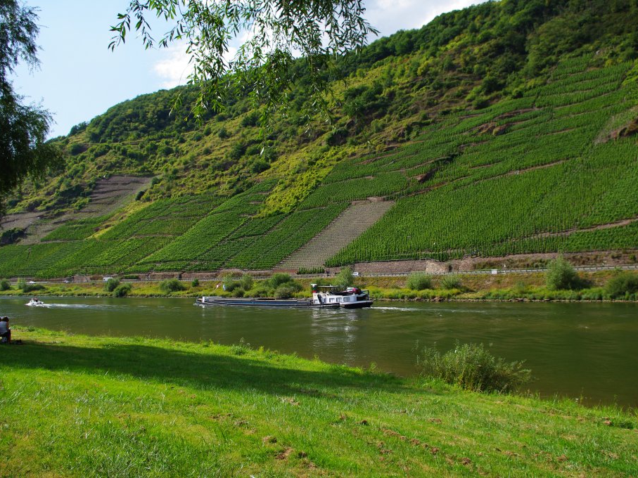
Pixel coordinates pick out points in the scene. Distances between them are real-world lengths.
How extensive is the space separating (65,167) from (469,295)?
40.3 meters

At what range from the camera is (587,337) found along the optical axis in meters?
25.1

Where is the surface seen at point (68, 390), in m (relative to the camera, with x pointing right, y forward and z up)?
(-4.44, 8.07, -2.69)

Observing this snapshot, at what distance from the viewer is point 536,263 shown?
164 ft

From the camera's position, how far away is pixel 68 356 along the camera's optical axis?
1441 centimetres

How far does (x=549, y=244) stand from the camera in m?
51.5

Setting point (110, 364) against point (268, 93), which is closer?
point (268, 93)

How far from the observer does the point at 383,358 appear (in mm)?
21577

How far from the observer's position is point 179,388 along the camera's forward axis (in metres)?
9.67

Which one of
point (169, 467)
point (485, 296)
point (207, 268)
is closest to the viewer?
point (169, 467)

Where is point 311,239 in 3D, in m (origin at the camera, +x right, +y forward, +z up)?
(-1.20, 78.07, -0.06)

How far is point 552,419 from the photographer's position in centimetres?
999

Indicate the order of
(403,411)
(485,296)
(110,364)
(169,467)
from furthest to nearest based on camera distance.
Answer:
(485,296) → (110,364) → (403,411) → (169,467)

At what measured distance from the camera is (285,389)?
36.3 feet

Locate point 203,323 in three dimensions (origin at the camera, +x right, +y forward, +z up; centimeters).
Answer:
(-994, 3915, -730)

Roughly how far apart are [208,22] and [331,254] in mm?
63912

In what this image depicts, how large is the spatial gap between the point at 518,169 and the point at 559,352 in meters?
55.3

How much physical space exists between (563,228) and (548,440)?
51.5 m

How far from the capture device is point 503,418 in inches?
375

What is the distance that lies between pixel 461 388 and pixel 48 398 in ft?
36.8

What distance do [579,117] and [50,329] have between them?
81691 mm

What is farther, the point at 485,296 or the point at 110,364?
the point at 485,296

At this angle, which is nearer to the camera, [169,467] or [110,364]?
[169,467]
